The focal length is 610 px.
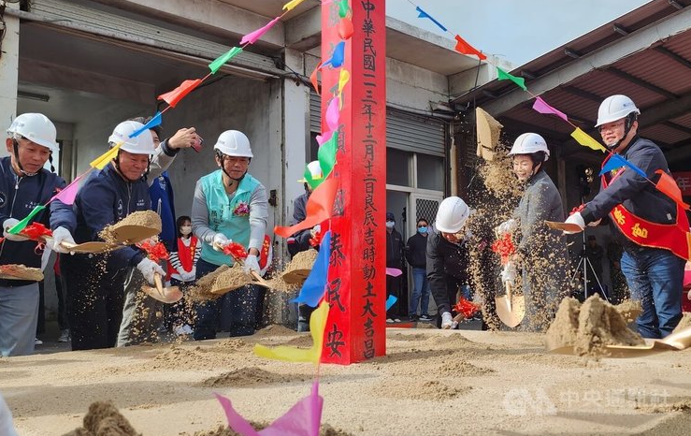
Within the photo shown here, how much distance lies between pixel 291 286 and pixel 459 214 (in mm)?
1736

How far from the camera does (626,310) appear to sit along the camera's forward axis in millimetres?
2896

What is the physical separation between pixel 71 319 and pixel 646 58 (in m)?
7.60

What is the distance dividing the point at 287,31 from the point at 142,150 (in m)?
4.30

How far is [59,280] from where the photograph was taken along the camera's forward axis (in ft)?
24.7

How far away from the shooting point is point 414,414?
207 centimetres

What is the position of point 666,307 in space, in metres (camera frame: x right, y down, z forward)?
(1.96, 0.54, 3.72)

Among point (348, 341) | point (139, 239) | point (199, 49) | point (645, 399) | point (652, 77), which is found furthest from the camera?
point (652, 77)

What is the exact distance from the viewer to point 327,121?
3.38m

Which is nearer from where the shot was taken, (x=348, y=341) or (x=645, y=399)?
(x=645, y=399)

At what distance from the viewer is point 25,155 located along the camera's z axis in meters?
3.78

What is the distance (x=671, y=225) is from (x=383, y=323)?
1.94 m

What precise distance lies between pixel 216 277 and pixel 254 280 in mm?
268

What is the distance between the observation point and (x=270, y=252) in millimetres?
7271

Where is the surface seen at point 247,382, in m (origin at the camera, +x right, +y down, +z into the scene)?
(-0.43, 0.72, 2.65)

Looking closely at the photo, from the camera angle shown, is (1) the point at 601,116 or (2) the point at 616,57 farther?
(2) the point at 616,57

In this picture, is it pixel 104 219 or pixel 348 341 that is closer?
pixel 348 341

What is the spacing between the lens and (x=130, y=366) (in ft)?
10.3

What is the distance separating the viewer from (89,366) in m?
3.19

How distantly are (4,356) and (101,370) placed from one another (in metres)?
1.18

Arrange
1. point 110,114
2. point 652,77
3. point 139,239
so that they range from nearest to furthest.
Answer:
point 139,239 → point 652,77 → point 110,114

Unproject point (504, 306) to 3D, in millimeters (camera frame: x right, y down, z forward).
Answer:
(1223, 680, 4680)

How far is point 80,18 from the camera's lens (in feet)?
20.2
